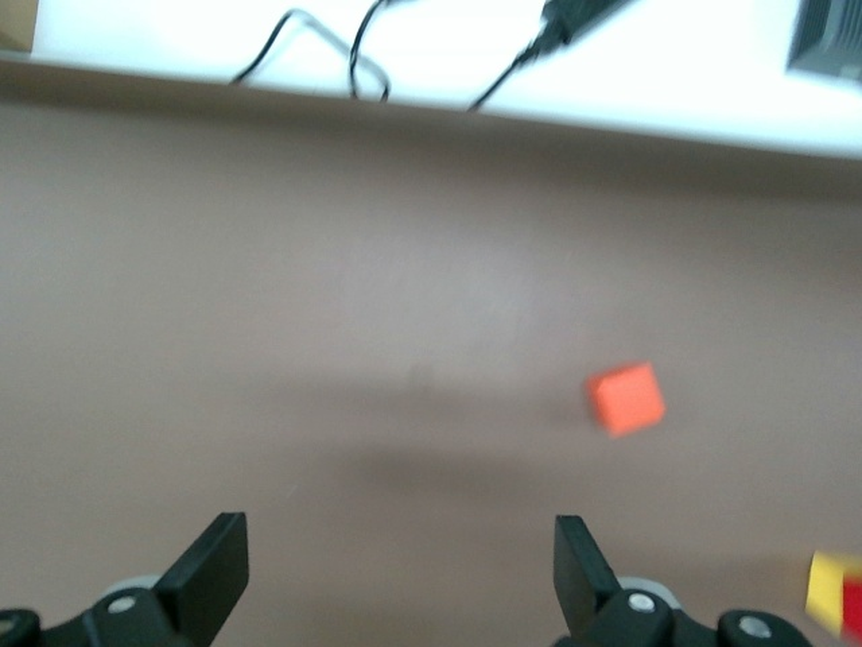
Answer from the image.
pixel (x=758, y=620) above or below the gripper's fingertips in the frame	below
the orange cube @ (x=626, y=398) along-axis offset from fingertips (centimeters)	31
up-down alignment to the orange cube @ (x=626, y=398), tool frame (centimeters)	down 3
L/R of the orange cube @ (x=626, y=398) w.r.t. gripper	right
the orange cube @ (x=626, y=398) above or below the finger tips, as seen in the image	above
